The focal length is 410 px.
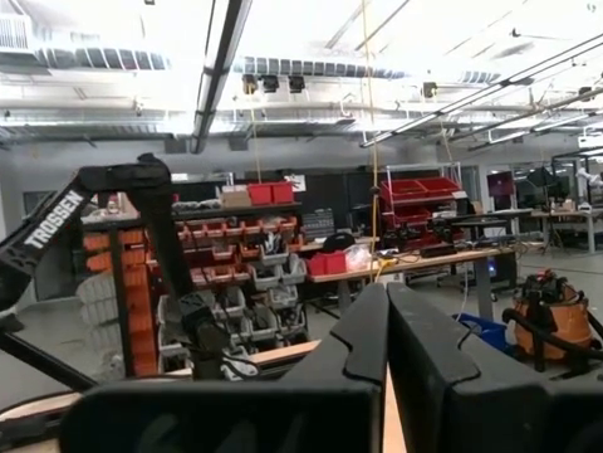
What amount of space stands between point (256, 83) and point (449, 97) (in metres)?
2.453

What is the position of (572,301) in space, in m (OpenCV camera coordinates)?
(1.690, 0.468, 2.368)

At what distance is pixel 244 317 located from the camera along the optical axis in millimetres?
2295

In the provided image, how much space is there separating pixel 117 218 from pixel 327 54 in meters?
2.778

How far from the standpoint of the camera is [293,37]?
4.046 meters

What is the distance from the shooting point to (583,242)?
16.800 ft

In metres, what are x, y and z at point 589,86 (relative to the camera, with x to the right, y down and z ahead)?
(3.763, -1.835, 4.923)

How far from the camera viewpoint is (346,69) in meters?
4.325

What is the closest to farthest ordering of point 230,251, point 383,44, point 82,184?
1. point 82,184
2. point 230,251
3. point 383,44

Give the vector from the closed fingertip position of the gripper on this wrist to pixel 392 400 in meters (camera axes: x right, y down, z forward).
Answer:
(0.117, 0.245, 0.497)

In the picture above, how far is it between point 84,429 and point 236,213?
2.284m

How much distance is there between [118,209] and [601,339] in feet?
10.866

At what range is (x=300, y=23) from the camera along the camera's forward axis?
12.489 feet

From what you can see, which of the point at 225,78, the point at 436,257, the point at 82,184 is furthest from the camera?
the point at 225,78

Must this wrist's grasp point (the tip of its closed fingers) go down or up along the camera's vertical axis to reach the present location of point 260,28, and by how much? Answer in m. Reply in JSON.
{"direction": "up", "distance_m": 1.853}

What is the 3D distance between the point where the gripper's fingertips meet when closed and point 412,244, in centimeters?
321.9

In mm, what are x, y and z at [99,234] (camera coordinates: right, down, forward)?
(-1171, 48, 2508)

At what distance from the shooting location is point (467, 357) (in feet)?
0.206

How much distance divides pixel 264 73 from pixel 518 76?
9.905 feet

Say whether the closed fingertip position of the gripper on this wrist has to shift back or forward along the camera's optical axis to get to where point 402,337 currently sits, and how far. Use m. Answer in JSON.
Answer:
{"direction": "back", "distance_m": 0.026}

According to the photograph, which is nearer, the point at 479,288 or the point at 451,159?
the point at 479,288

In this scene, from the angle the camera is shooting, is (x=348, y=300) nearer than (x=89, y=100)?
Yes

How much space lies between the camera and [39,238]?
57.9cm

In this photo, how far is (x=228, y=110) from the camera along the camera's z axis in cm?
486.2

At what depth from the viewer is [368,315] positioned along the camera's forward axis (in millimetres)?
82

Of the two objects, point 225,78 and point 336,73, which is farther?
point 336,73

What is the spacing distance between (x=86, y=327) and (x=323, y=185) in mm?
3077
